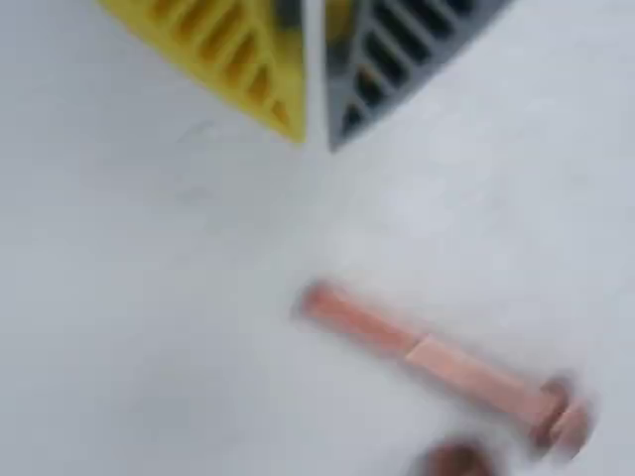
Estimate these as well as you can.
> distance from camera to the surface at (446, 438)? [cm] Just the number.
18.2
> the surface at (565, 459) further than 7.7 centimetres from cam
Yes
